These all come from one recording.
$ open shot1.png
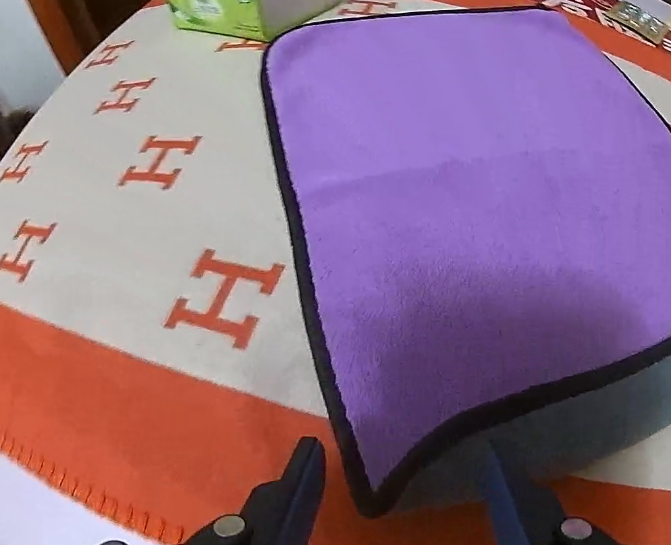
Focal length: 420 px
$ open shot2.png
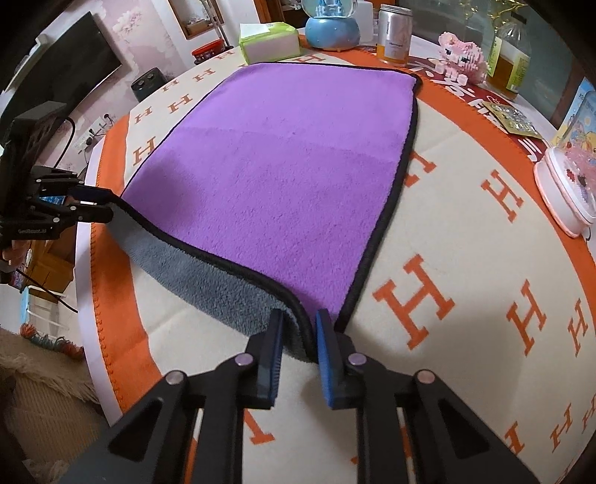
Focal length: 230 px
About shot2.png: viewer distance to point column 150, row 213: 19.3 centimeters
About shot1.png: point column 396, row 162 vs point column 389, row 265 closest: Point column 389, row 265
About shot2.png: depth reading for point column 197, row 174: 19.8 centimeters
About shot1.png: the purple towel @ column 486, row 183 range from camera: 20.9 centimeters
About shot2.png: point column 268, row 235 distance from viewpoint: 16.1 centimeters
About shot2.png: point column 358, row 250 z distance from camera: 14.6 centimeters
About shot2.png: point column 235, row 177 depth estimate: 18.6 centimeters
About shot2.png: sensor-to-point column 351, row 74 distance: 22.6 centimeters
